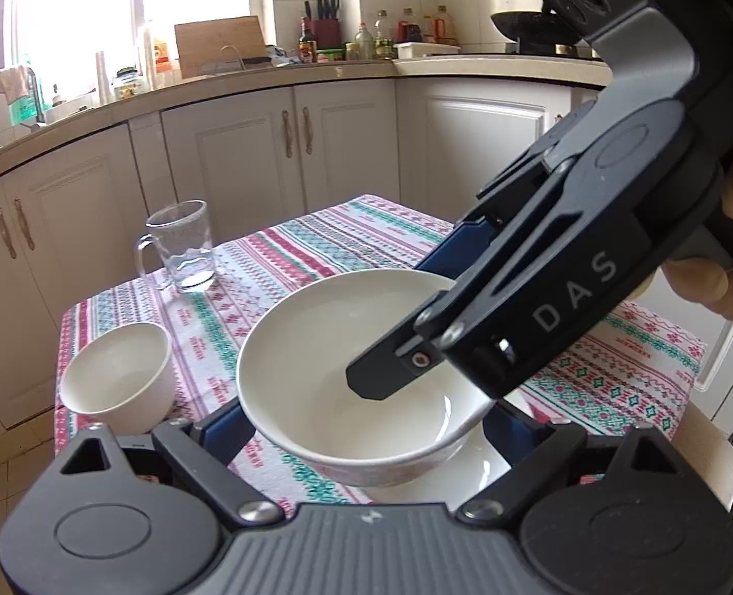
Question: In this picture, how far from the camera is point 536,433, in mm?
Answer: 97 millimeters

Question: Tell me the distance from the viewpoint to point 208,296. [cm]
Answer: 43.6 centimeters

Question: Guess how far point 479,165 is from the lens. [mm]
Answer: 1018 millimeters

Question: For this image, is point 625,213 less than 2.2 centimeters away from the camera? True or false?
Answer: false

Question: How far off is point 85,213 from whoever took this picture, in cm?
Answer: 76.0 centimeters

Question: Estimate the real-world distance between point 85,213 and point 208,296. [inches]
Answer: 25.4 inches

